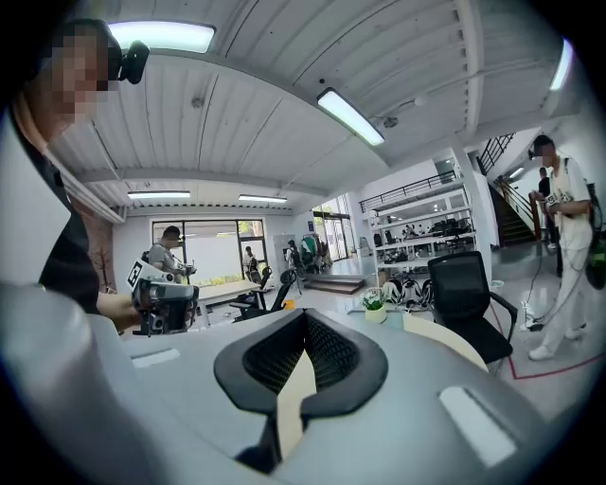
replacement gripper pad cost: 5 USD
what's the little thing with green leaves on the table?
It's a small potted plant.
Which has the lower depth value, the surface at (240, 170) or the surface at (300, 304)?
the surface at (240, 170)
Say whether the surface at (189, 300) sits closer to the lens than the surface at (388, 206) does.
yes
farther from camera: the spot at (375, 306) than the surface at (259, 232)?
no
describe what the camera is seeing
A fisheye view of a bright, white workshop or office space, with black gripper jaws over a light table and several people standing around the room.
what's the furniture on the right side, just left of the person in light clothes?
It's a black office chair.
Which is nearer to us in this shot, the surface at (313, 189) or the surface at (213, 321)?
the surface at (213, 321)
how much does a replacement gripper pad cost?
5 USD
